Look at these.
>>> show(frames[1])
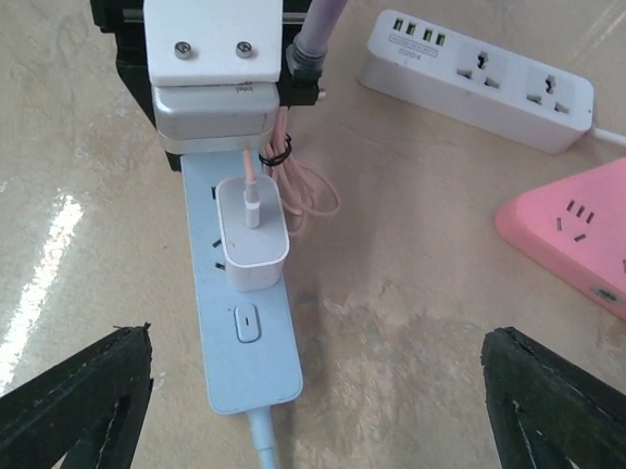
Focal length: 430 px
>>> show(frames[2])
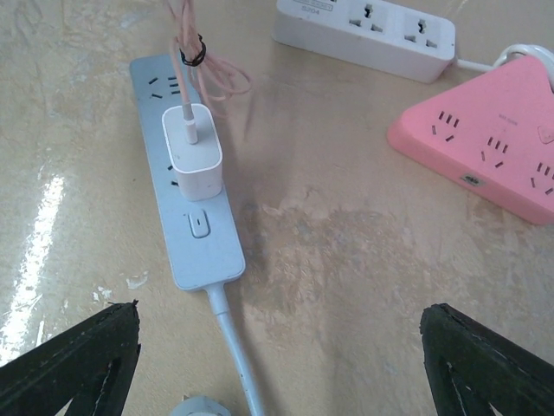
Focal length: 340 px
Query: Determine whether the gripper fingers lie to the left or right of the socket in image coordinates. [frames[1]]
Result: left
